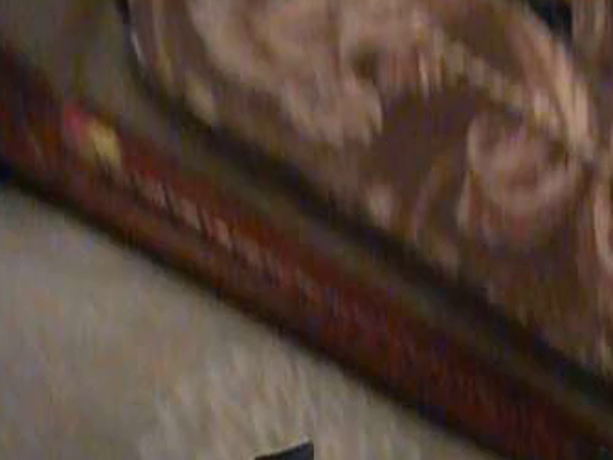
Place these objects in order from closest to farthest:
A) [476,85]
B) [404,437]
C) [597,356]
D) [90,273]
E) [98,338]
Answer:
1. [476,85]
2. [597,356]
3. [98,338]
4. [90,273]
5. [404,437]

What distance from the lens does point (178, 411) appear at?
2.359 ft

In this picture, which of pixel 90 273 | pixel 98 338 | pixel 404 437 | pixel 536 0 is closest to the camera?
pixel 98 338

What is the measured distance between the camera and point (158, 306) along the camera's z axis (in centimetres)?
80.9

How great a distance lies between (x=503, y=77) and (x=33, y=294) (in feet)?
1.79

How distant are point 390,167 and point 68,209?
0.46 metres

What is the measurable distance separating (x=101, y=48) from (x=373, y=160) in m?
0.30

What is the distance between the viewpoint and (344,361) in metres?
0.91

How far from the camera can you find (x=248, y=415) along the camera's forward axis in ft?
2.50

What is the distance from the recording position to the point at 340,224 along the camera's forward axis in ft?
2.40

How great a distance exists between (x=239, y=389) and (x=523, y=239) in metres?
0.39

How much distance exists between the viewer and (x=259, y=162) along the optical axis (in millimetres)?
709

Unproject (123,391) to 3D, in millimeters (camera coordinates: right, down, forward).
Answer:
(-195, 134, 702)

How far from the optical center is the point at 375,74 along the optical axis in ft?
1.90

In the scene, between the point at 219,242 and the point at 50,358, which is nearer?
the point at 50,358

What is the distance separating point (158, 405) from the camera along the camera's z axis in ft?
2.33

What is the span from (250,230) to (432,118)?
25.6 centimetres

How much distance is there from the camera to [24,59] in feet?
2.23

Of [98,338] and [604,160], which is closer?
[604,160]

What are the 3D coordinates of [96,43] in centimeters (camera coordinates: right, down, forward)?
(-21.0, -14.4, 67.6)

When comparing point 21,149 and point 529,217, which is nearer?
point 529,217

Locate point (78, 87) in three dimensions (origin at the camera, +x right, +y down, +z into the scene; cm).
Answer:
(-23.4, -11.2, 69.3)

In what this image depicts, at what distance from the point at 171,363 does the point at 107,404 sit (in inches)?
3.60
